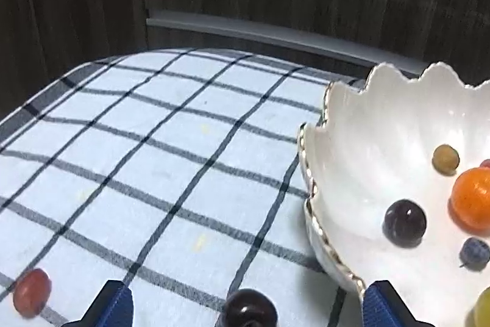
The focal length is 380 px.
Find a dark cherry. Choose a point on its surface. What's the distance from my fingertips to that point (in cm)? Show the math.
Where the fingertips would meet: pixel (250, 285), depth ≈ 12.9 cm
Dark cherry: pixel (248, 313), depth ≈ 17.9 cm
Forward = object depth - fingertip depth = 17.9 - 12.9 = 5.0 cm
Right of the fingertips ≈ 0.0 cm
Down from the fingertips ≈ 2.9 cm
Straight-line distance = √(forward² + right² + down²) = √(5.0² + 0.0² + 2.9²) = 5.8 cm
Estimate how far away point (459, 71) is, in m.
0.547
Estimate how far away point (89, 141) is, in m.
0.300
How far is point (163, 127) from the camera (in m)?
0.317
